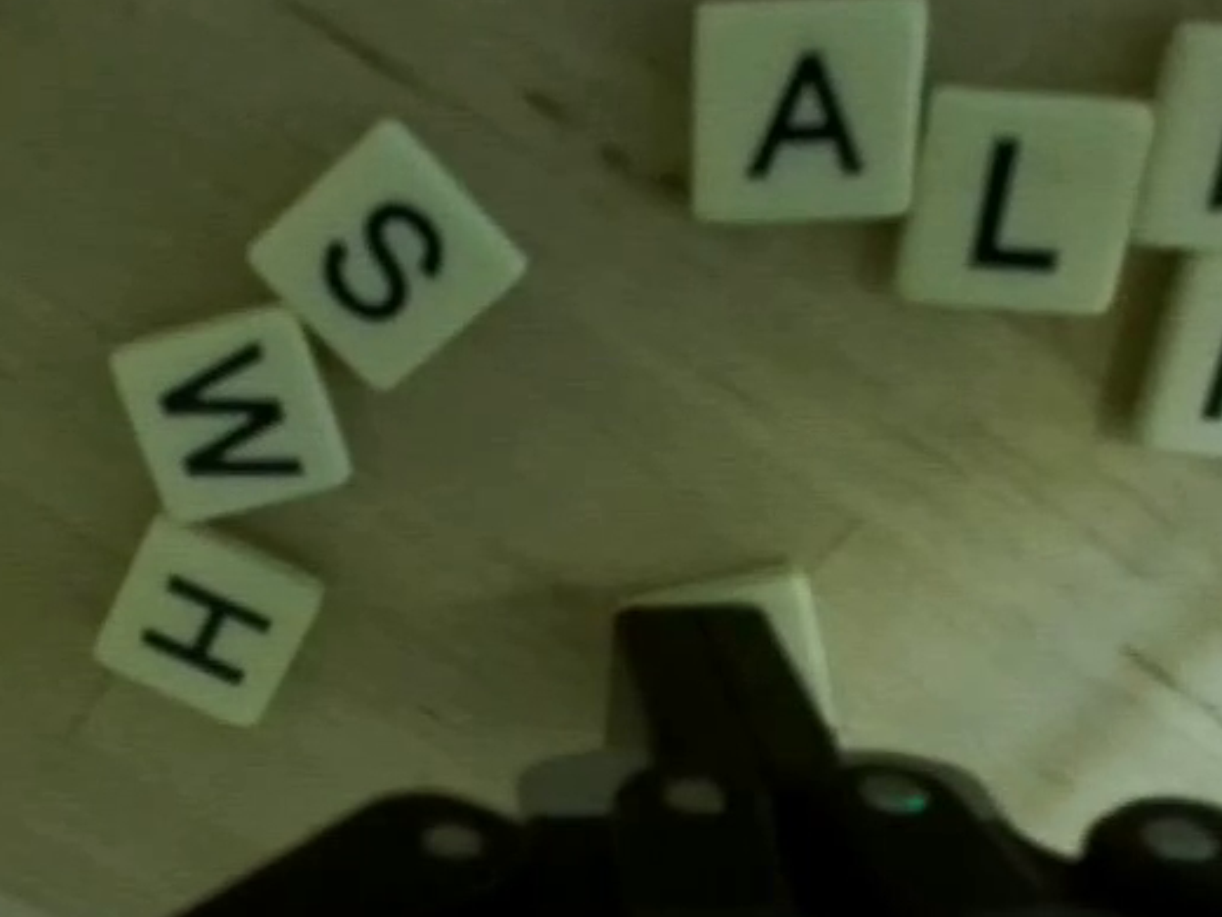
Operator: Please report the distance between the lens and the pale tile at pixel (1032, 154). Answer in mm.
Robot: 147
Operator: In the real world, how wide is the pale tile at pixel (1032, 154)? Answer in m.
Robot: 0.02
